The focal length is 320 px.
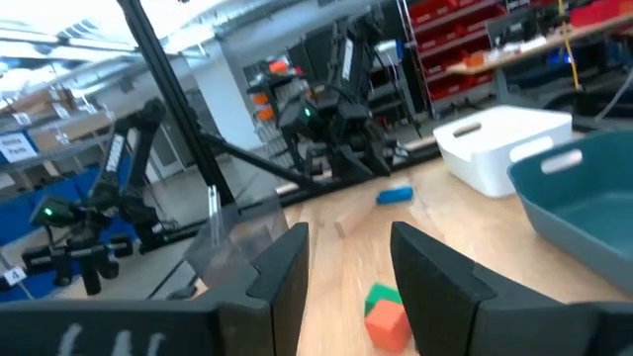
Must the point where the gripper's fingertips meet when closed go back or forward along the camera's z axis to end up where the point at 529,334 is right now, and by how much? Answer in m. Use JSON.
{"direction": "back", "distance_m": 0.064}

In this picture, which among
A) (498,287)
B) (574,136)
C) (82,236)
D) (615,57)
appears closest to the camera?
(498,287)

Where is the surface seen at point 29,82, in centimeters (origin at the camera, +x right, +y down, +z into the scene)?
(-313.9, -105.0, 344.4)

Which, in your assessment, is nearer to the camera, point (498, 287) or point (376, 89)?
point (498, 287)

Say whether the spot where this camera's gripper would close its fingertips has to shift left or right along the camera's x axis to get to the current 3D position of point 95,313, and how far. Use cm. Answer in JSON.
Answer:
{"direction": "left", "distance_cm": 3.5}

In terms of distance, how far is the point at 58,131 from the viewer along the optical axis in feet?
9.292

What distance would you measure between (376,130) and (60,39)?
4.063m

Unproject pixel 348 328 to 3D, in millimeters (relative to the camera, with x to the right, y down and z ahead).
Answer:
(32, 157, 336)

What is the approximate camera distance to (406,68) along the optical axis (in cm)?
375.6

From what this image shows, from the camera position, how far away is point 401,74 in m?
3.729

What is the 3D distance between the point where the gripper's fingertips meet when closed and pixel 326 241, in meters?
0.431

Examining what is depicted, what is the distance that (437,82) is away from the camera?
371.7cm

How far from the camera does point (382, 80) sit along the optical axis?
3.863 meters

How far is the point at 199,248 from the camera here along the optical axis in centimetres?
52.8

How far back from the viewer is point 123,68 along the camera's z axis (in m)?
4.077

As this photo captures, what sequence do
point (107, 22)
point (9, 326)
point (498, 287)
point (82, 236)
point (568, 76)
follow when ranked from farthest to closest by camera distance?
1. point (107, 22)
2. point (568, 76)
3. point (82, 236)
4. point (498, 287)
5. point (9, 326)

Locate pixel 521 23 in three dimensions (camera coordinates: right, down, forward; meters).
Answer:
(1.411, -1.082, 2.196)

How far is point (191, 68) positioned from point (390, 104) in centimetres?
290.1

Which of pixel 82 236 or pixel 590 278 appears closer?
pixel 590 278

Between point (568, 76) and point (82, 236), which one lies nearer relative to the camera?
point (82, 236)

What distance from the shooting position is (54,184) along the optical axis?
2633 millimetres

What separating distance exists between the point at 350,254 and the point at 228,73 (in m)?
4.642

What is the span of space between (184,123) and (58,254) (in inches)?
14.35

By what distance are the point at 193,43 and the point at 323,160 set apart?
4.623 metres

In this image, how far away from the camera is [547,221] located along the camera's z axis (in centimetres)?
30.8

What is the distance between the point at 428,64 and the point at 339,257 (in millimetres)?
3749

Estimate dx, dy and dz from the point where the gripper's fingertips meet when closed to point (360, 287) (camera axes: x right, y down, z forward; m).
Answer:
(0.041, 0.114, 0.282)
